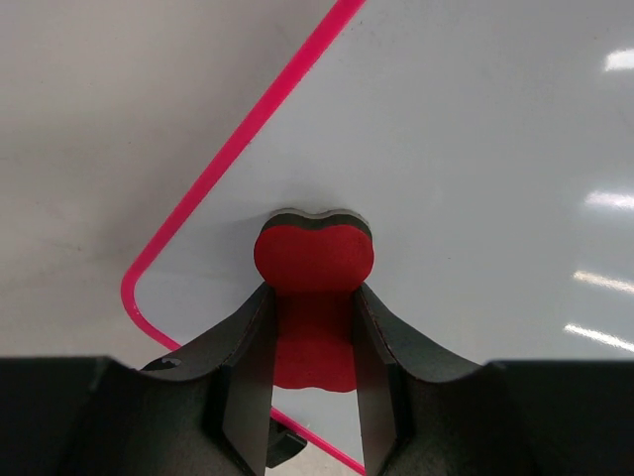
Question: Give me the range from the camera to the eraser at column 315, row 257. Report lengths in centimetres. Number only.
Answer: 12.6

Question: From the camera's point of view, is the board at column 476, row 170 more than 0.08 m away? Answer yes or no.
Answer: yes

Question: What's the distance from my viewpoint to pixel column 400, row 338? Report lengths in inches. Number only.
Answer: 3.6

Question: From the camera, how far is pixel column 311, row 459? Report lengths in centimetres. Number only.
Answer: 23.2

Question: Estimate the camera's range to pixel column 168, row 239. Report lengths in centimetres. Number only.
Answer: 15.5

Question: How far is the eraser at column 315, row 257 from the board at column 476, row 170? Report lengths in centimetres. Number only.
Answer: 6.3

